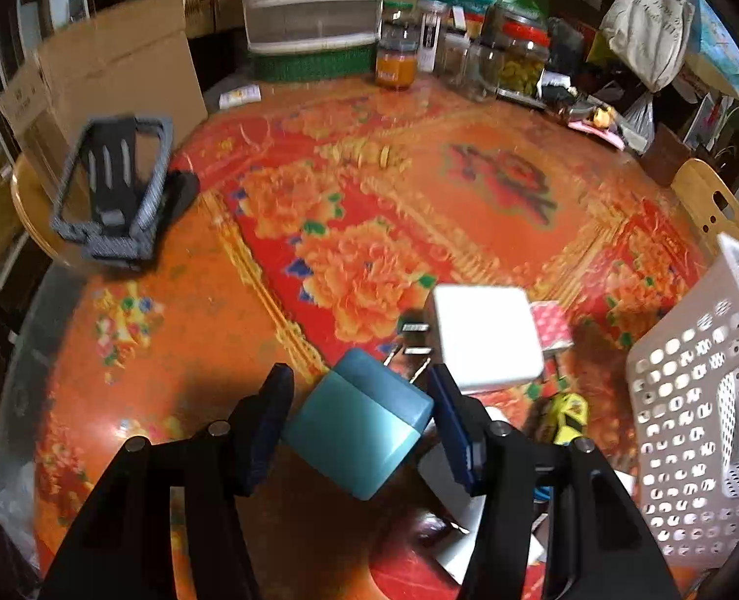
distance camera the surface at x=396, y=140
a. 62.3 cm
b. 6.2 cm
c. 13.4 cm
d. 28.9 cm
d.
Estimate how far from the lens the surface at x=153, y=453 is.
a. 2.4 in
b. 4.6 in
a.
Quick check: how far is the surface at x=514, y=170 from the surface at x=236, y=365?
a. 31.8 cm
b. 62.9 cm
a.
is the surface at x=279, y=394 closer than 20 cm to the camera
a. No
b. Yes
b.
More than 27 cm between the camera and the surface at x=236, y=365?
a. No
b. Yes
a.
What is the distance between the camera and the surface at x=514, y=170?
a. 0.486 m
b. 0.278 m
b.
